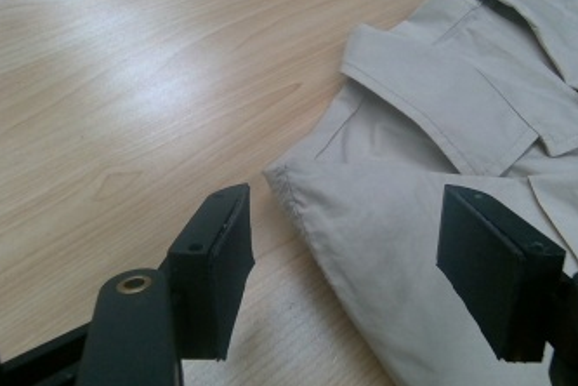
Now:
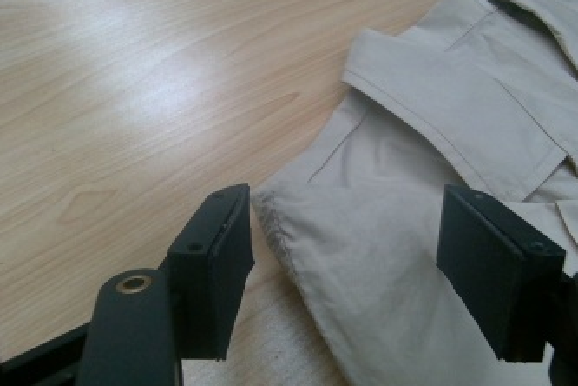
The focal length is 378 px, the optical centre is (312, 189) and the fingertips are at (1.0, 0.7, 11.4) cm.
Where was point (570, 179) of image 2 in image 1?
[540, 157]
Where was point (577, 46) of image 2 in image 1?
[552, 38]
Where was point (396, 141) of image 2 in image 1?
[389, 125]
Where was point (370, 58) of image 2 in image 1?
[365, 51]
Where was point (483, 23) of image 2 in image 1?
[468, 18]
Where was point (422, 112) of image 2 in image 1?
[412, 99]
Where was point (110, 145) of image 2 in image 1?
[133, 132]
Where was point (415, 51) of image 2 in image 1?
[406, 44]
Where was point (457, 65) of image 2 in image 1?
[443, 57]
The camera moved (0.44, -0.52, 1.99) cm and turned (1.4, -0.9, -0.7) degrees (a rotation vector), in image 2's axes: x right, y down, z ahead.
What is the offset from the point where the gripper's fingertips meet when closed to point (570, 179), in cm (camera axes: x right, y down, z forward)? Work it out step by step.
Same point in image 1: (540, 157)
Lens distortion: small
Without the rotation = (540, 157) rotated by (-1.4, 0.9, 0.7) degrees = (548, 169)
Parallax in x = 548 - 570 = -22 px
Pixels from centre = 548 - 312 = 236 px
Depth = (focal length * move right - pixels from centre * move ahead) / parallax = (378 * 0.44 - 236 * 1.99) / (-22) = (166.32 - 469.64) / (-22) = -303.32 / (-22) = 13.8 cm
Right of the camera = (x - centre x) * depth / focal length = (570 - 312) * 13.8 / 378 = 9.4 cm
Down from the camera = (y - centre y) * depth / focal length = (179 - 189) * 13.8 / 378 = -0.4 cm
From the fingertips = (right, down, depth) - fingertips = (9.4, -0.4, 13.8) - (1.0, 0.7, 11.4) = (8.4, -1.1, 2.4) cm
Between the fingers? no
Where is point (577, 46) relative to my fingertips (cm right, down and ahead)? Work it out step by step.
Same point in image 1: (552, 38)
Lens distortion: small
Without the rotation = (552, 38) rotated by (-1.4, 0.9, 0.7) degrees = (560, 50)
Parallax in x = 560 - 577 = -17 px
Pixels from centre = 560 - 312 = 248 px
Depth = (focal length * move right - pixels from centre * move ahead) / parallax = (378 * 0.44 - 248 * 1.99) / (-17) = (166.32 - 493.52) / (-17) = -327.2 / (-17) = 19.2 cm
Right of the camera ~ 13.6 cm
Down from the camera ~ -7.4 cm
From the fingertips = (right, down, depth) - fingertips = (13.6, -7.4, 19.2) - (1.0, 0.7, 11.4) = (12.6, -8.1, 7.8) cm
Between the fingers? no
